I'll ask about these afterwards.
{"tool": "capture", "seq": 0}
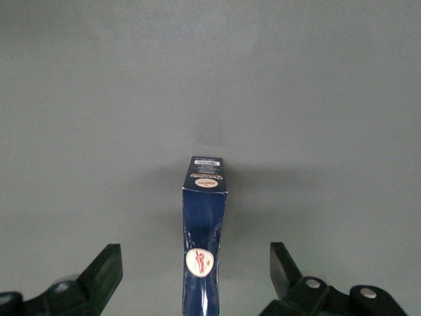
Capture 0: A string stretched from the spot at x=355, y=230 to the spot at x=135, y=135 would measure 11.7 inches.
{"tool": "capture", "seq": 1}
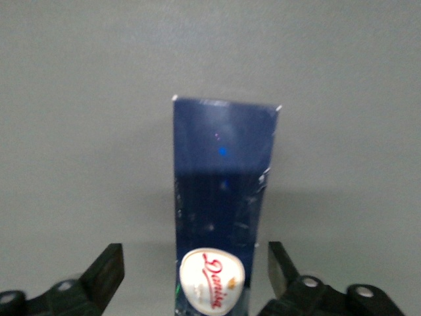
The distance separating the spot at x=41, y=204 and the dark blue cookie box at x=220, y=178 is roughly 8.1 inches.
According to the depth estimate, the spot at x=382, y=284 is 9.6 inches from the camera.
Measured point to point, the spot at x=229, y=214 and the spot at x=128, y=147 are 5.1 inches apart.
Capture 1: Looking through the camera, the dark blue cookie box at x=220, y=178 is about 4.9 inches away.
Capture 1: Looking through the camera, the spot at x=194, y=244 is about 5.2 inches away.
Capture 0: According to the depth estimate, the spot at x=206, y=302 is 6.5 inches from the camera.
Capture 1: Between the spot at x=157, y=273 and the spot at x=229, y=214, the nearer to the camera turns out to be the spot at x=229, y=214.
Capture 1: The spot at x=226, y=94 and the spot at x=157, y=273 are 7.3 inches apart.
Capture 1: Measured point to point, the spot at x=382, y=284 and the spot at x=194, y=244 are 8.6 inches apart.
